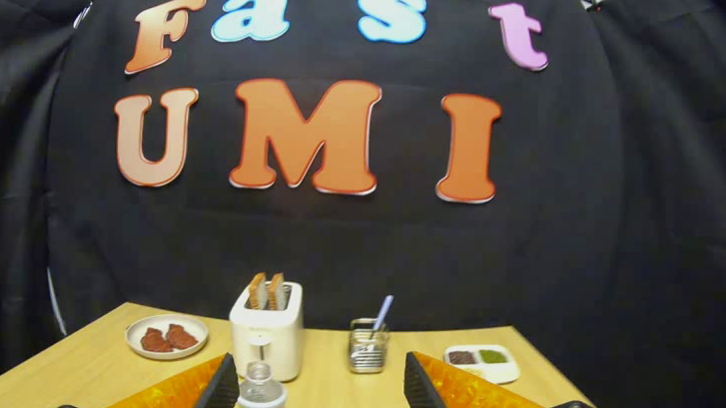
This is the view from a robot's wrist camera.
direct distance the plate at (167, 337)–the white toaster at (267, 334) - 30.5 cm
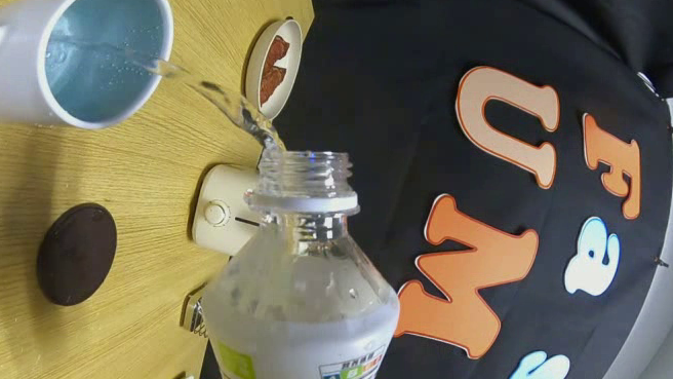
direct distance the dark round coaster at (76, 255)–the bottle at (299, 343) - 26.4 cm
